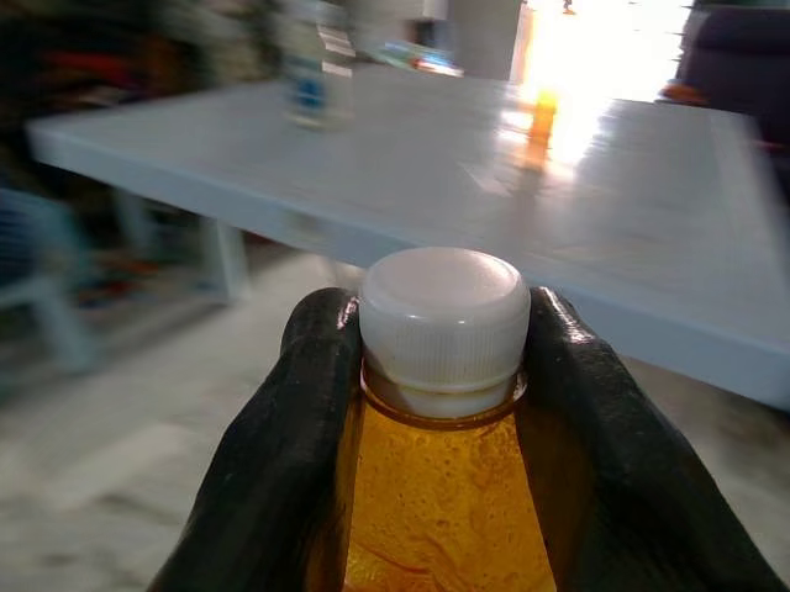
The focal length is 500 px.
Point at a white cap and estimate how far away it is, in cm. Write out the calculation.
Pixel: (442, 311)
Edge pixels: (362, 333), (526, 333)
Size in pixels = 526 − 362 = 164 px
Physical size ≈ 2.6 cm
Distance from the camera = focal length × physical size / size in pixels = 500 × 2.6 / 164 = 7.9 cm
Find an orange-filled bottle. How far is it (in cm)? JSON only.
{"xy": [442, 518], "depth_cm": 9.0}
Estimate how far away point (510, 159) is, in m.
0.565
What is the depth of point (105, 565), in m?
0.897
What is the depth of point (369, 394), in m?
0.081
